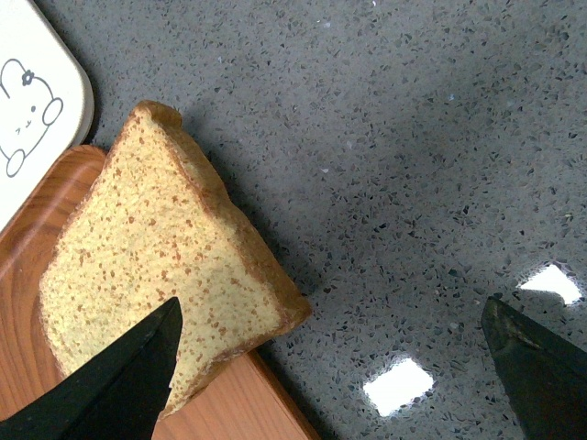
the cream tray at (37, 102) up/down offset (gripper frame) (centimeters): 2 up
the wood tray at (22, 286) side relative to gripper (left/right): left
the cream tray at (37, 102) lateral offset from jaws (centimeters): 18 left
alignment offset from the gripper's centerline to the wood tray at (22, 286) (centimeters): 18 left; 8 down
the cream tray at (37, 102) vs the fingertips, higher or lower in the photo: higher
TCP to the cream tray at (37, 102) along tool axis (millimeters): 170
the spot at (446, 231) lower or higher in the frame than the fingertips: higher
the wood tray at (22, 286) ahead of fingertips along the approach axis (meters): 0.10
